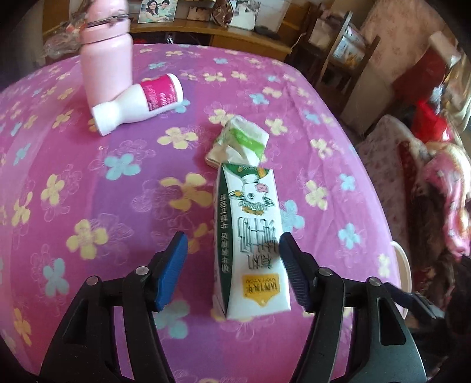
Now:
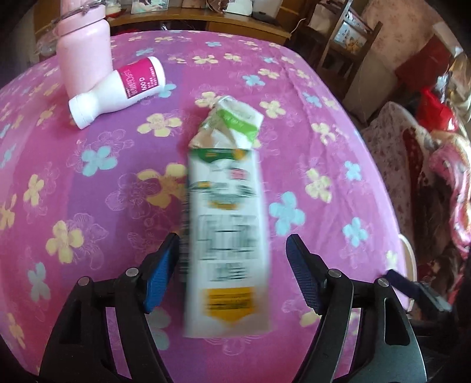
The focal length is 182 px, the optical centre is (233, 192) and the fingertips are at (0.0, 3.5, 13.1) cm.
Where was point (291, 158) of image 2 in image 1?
[293, 171]
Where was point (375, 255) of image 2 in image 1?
[368, 257]
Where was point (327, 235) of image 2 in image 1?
[324, 238]
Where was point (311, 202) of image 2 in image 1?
[309, 209]
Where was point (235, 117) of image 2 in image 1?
[245, 136]
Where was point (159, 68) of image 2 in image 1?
[178, 85]
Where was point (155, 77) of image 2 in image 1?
[175, 93]
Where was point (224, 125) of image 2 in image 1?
[236, 142]
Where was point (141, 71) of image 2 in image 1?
[161, 87]
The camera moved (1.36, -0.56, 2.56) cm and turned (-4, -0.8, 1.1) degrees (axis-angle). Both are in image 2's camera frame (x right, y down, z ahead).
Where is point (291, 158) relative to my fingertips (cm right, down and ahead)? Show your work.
Match in image 1: (293, 171)
Lens distortion: small
Without the rotation = (293, 171) rotated by (4, 0.8, -1.1) degrees = (296, 157)
Parallax in x = 296 - 291 = 5 px, too small to triangulate
Estimated depth ~ 18.8 cm
Right of the camera ~ 6.4 cm
Down from the camera ~ -3.7 cm
From the fingertips = (right, down, depth) - fingertips = (6.4, -3.7, 18.8) - (0.0, 3.5, 13.1) = (6.4, -7.2, 5.7) cm
Between the fingers? no
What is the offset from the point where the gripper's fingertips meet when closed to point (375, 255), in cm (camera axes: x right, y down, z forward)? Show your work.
Match in image 1: (368, 257)
Lens distortion: noticeable, but triangulation still works here
Without the rotation = (368, 257) rotated by (4, 0.8, -1.1) degrees = (370, 241)
Parallax in y = 241 - 255 = -14 px
Pixels from centre = 241 - 192 = 49 px
Depth = (focal length * move down - pixels from centre * move ahead) / parallax = (182 * (-0.56) - 49 * 2.56) / (-14) = (-101.92 - 125.44) / (-14) = -227.36 / (-14) = 16.2 cm
Right of the camera ~ 17.4 cm
Down from the camera ~ 7.7 cm
From the fingertips = (right, down, depth) - fingertips = (17.4, 7.7, 16.2) - (0.0, 3.5, 13.1) = (17.4, 4.2, 3.1) cm
Between the fingers? no
